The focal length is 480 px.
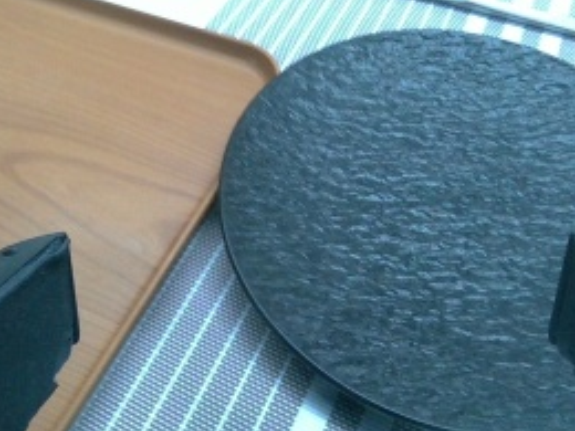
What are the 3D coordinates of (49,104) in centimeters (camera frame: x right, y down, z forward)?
(-13.6, -6.3, 26.8)

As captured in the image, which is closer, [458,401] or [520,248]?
[458,401]

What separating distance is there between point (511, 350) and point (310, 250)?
0.09m

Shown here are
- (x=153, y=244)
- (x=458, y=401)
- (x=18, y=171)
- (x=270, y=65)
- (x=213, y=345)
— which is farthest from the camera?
(x=270, y=65)

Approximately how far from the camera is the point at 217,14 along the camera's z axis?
317mm

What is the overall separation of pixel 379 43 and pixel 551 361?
17.9cm

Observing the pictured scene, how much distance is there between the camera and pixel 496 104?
0.25 meters

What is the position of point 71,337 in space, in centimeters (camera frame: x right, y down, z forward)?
(-4.0, 2.2, 8.7)

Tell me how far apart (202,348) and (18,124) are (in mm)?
167

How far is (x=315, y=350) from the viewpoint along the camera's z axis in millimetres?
179

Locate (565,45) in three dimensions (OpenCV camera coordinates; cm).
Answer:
(16.8, -10.4, 29.9)

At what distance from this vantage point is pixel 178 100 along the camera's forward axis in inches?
10.64

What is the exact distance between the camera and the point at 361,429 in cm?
18.3

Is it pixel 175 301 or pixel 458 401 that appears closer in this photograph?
pixel 458 401

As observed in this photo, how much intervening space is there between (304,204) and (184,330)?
76mm

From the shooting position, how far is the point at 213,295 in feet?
0.70

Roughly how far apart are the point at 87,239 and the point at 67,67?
0.12 m

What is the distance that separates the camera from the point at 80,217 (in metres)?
0.23

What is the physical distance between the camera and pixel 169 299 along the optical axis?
211mm

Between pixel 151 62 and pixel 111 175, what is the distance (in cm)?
8.5

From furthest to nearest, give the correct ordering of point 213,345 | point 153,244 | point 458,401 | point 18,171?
1. point 18,171
2. point 153,244
3. point 213,345
4. point 458,401

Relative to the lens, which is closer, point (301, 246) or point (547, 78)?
point (301, 246)

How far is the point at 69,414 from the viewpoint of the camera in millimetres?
176
